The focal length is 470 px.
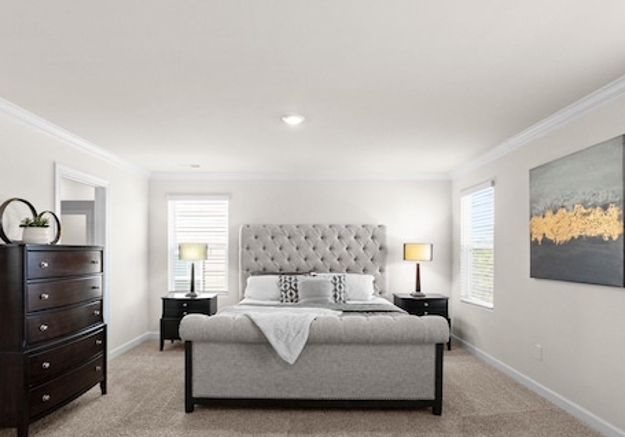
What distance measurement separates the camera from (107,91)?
3308mm

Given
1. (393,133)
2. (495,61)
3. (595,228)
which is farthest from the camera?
(393,133)

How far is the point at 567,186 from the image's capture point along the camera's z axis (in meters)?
3.72

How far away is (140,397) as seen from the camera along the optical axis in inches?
157

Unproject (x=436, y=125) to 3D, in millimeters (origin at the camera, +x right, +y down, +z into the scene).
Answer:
(1101, -818, 4229)

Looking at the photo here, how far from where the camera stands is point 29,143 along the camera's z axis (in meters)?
3.96

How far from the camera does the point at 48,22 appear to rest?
7.64 feet

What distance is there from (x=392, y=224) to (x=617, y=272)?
3644mm

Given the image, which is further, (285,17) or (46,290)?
(46,290)

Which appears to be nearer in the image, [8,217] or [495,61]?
[495,61]

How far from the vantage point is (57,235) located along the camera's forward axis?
388 centimetres

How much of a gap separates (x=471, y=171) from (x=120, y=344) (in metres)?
4.88

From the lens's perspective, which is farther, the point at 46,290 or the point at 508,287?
the point at 508,287

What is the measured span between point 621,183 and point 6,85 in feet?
13.7

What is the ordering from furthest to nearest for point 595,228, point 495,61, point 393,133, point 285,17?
point 393,133 → point 595,228 → point 495,61 → point 285,17

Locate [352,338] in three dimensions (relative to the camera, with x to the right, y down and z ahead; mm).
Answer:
(308, 933, 3561)

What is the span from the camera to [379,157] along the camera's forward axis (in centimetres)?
557

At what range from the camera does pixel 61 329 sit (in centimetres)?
337

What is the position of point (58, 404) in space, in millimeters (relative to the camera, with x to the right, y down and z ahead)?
(-1821, 1336, 3250)

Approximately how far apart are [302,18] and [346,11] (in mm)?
214

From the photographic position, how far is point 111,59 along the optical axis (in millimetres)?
2765

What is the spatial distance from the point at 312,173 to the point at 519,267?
307cm

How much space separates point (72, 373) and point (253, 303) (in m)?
2.42
